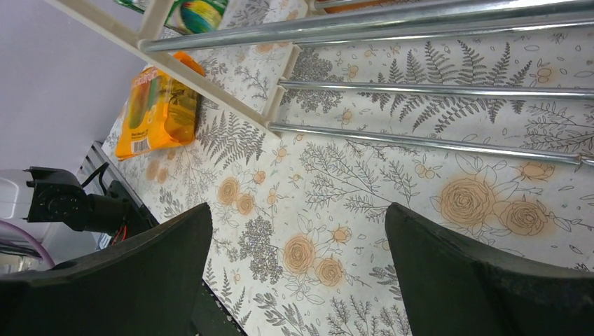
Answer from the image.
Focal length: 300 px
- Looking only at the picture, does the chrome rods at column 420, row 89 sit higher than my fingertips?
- yes
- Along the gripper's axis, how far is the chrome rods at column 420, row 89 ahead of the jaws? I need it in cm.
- 17.5 centimeters
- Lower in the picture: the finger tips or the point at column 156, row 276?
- the point at column 156, row 276
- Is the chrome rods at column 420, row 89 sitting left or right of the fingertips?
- right
